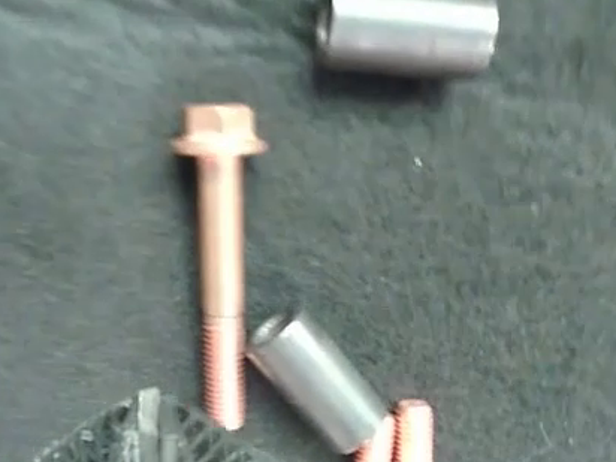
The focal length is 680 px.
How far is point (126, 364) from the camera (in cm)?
16.1
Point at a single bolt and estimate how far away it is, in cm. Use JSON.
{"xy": [219, 257], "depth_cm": 14.8}
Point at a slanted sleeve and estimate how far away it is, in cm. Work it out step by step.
Position in the image: (317, 380)
Edge pixels: (264, 321), (373, 437)
Size in pixels = sqrt((373 - 264)^2 + (437 - 321)^2) = 159 px
True size ≈ 3.6 cm
Distance = focal length * true size / size in pixels = 680 * 3.6 / 159 = 15.4 cm
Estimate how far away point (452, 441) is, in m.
0.169
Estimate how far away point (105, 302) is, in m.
0.157
